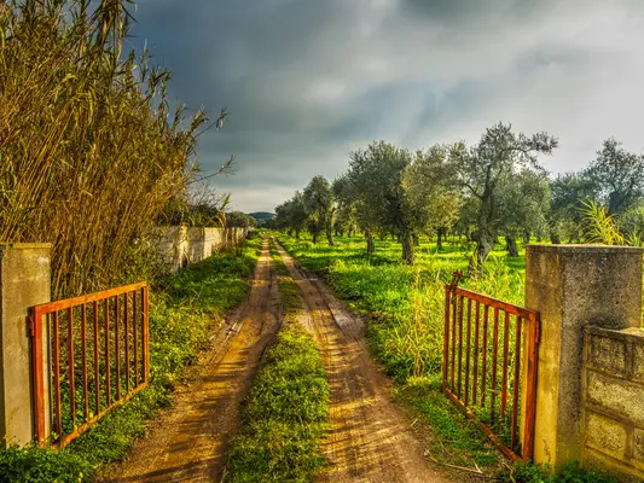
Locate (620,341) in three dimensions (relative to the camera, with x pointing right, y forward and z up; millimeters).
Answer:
(2390, 3081, -800)

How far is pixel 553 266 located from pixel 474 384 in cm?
211

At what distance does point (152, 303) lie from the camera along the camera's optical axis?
804cm

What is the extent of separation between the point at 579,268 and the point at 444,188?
19190 mm

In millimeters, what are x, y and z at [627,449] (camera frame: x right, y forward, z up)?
(2434, 3064, -1662)

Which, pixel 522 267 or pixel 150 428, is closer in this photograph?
pixel 150 428

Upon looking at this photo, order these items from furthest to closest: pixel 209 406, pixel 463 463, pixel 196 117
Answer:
pixel 196 117 → pixel 209 406 → pixel 463 463

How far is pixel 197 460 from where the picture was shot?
3.91 m

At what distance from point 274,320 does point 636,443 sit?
7.72m

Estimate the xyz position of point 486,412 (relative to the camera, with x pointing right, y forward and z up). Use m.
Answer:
(2.09, 4.87, -2.18)

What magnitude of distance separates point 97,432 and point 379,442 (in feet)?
10.5

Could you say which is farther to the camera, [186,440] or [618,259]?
[186,440]

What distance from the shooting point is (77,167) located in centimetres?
486

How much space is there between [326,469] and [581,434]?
2347 mm

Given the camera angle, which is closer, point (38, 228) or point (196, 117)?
point (38, 228)

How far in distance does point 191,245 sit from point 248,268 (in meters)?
3.02

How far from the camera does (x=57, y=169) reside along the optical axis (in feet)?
15.4

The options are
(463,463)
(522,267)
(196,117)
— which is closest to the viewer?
(463,463)

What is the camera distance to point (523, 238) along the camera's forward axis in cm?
2410

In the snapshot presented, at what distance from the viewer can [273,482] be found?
3.50 metres

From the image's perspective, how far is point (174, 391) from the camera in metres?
5.60

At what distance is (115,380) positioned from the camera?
17.6 feet

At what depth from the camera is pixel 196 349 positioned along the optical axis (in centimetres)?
730
